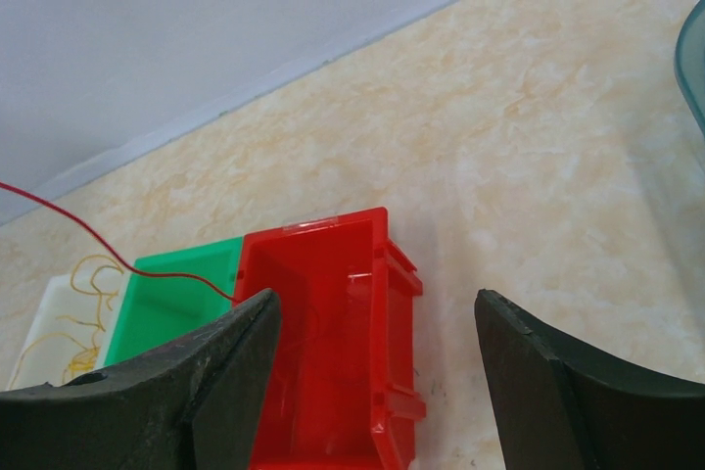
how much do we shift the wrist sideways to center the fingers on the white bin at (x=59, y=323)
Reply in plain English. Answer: 12.2 in to the left.
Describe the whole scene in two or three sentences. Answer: Red, green and white plastic bins stand side by side on a beige, marbled surface, with yellowish strands in the white bin and a thin red cord running in from the left down to the red bin. Two dark gripper fingers reach in from the bottom, and part of a teal, translucent object shows at the right edge. A plain, pale grey-blue surface fills the upper left.
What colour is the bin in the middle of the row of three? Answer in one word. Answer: Green
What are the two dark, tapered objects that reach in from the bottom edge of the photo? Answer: Gripper fingers
